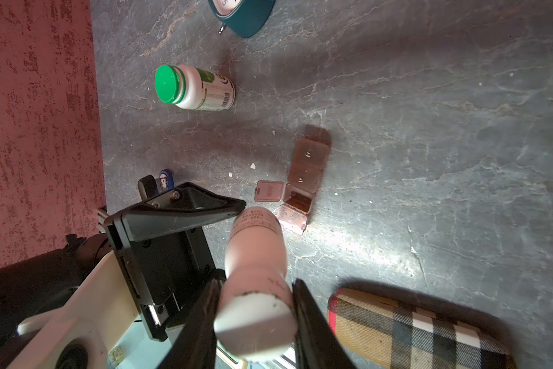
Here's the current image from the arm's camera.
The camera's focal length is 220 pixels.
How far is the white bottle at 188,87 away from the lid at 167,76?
2.5 centimeters
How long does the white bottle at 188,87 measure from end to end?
11.0 centimeters
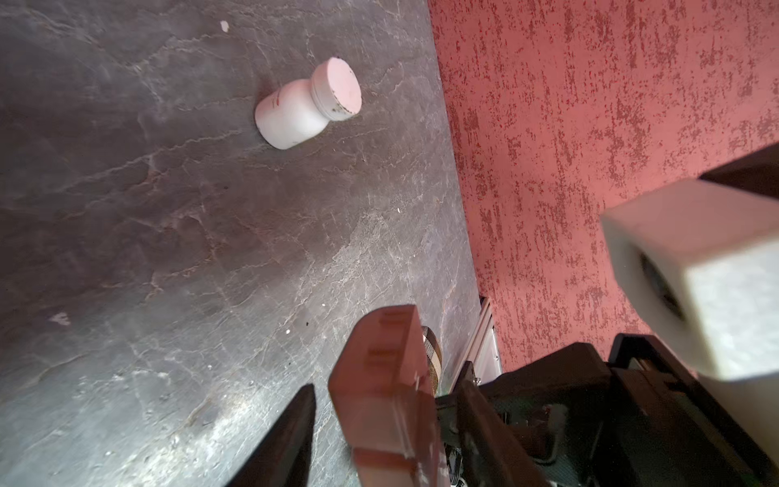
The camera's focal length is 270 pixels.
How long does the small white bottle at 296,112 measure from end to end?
7.7 centimeters
